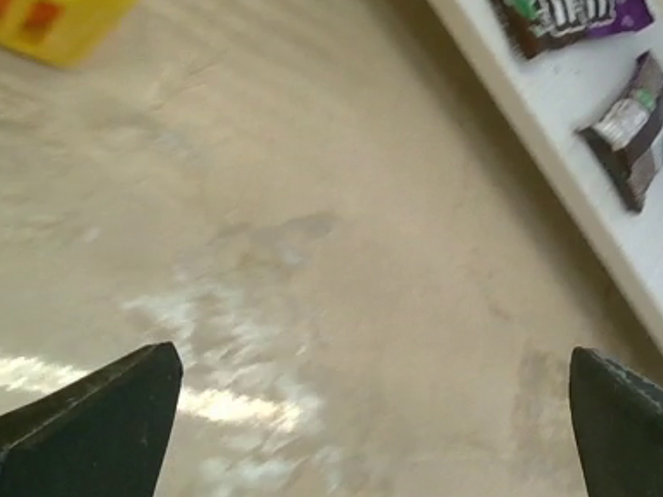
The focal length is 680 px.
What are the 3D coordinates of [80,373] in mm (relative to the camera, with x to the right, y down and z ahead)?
(-97, 49, 273)

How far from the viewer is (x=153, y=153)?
0.312 m

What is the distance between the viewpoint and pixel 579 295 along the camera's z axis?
0.440m

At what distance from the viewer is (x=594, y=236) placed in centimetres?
37.8

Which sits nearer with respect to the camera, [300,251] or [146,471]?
[146,471]

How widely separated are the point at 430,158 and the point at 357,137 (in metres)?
0.051

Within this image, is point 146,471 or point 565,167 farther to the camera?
point 565,167

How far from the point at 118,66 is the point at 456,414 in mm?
241

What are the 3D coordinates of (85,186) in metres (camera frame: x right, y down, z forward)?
(-0.101, -0.026, 0.293)

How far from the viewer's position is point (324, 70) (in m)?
0.375

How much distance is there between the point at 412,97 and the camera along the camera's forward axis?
40.4 cm

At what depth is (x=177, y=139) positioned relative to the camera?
32.0 centimetres

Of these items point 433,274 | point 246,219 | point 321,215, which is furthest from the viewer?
point 433,274

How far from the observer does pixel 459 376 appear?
0.370 metres

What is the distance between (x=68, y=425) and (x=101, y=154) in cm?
21.4

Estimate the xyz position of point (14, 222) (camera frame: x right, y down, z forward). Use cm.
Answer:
(-12.2, -1.0, 27.6)

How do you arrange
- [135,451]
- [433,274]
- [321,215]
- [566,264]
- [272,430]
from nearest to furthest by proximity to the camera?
1. [135,451]
2. [272,430]
3. [321,215]
4. [433,274]
5. [566,264]

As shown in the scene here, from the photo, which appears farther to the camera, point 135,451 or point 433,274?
point 433,274

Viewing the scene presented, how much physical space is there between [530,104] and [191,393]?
0.228 m

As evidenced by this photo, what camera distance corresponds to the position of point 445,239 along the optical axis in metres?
0.389

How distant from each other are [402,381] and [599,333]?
0.172m

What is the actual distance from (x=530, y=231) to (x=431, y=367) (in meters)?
0.127

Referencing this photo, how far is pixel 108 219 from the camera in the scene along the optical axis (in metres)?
0.294
